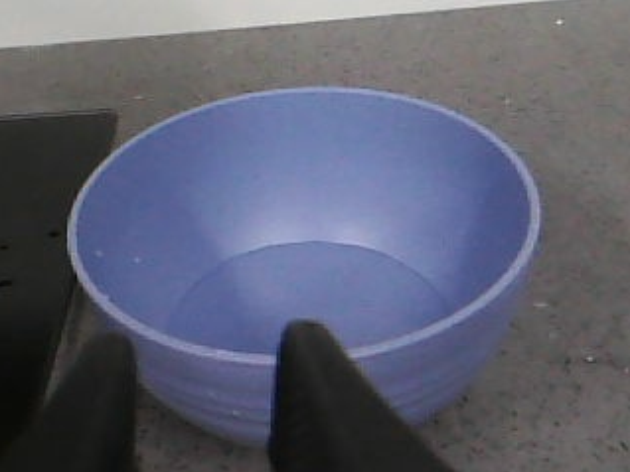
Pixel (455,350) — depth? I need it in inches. 10.7 in
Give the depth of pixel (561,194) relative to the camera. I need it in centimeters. 43.3 cm
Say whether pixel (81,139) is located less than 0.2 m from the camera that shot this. No
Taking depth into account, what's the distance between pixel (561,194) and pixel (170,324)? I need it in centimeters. 18.2 cm
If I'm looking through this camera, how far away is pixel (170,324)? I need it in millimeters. 361 mm
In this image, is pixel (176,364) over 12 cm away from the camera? Yes
